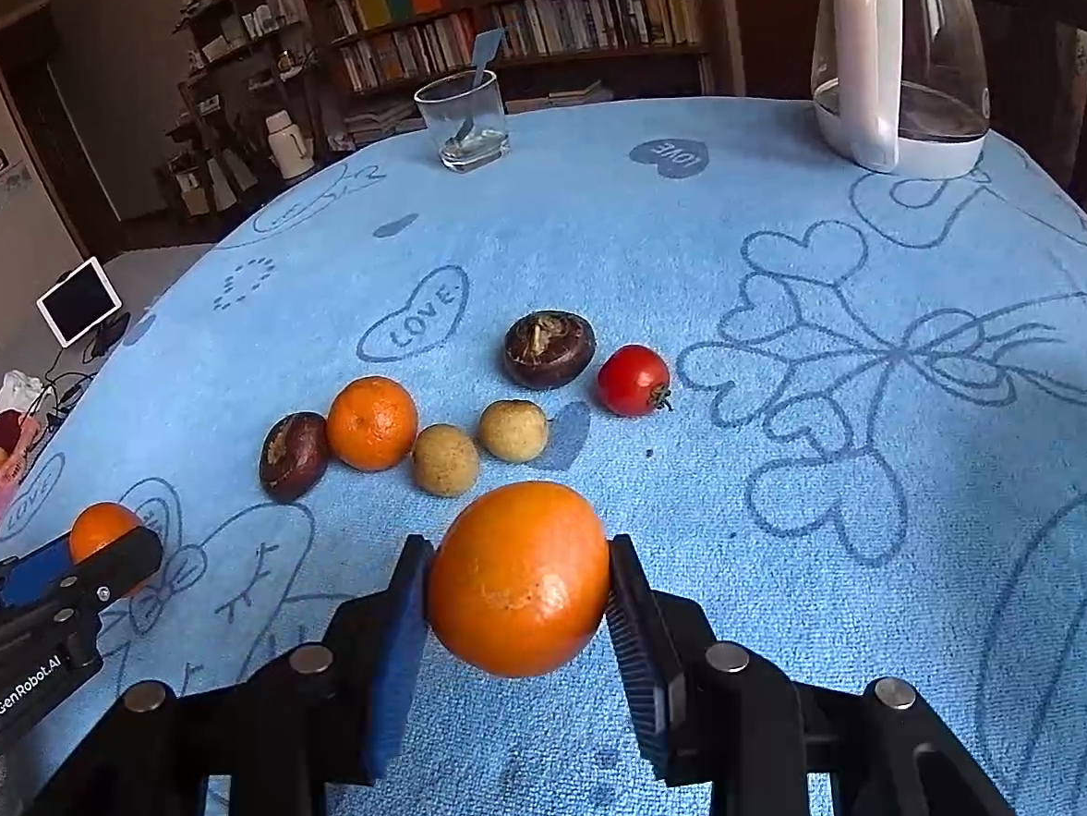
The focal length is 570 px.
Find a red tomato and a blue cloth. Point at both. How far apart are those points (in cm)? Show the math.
Red tomato: pixel (635, 377), depth ≈ 21.7 cm
Blue cloth: pixel (876, 468), depth ≈ 17.9 cm
Difference in the image plane ≈ 9.4 cm
Depth difference = 21.7 − 17.9 = 3.8 cm
Straight-line distance = √(difference in the image plane² + depth difference²) = √(9.4² + 3.8²) = 10.1 cm
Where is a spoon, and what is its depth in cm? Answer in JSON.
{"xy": [486, 43], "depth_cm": 36.9}
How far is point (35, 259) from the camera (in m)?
2.50
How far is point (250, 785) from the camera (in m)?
0.05
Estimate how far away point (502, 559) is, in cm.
10.0
